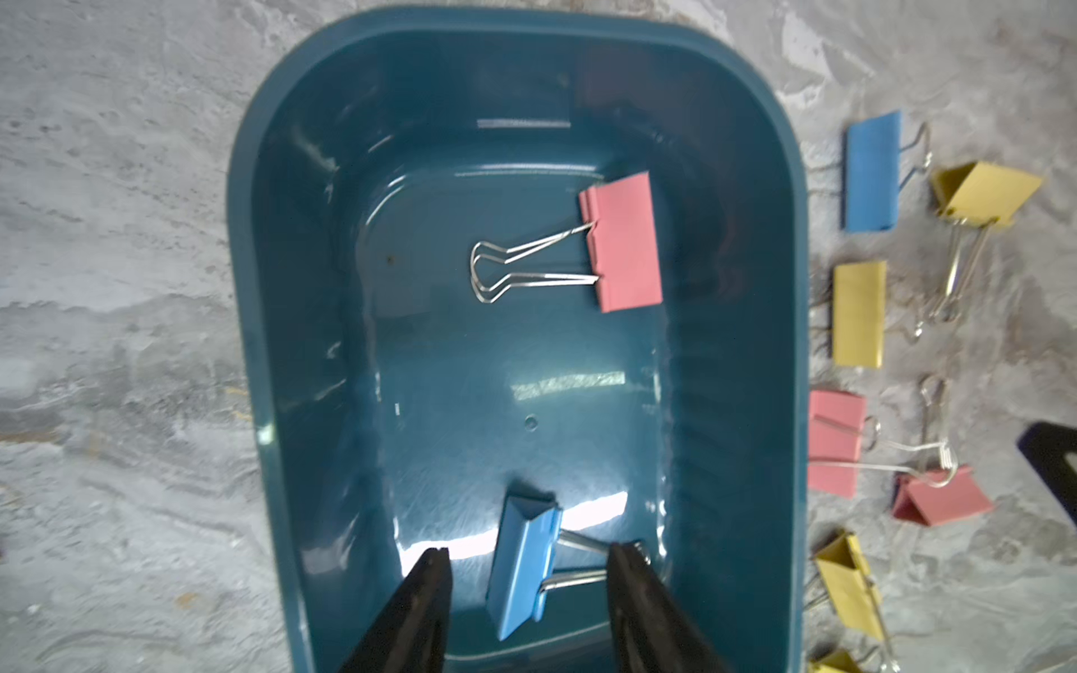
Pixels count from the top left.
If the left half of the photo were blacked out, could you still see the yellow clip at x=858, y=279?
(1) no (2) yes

2

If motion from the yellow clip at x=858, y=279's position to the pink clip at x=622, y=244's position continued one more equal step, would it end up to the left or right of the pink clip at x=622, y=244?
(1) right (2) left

2

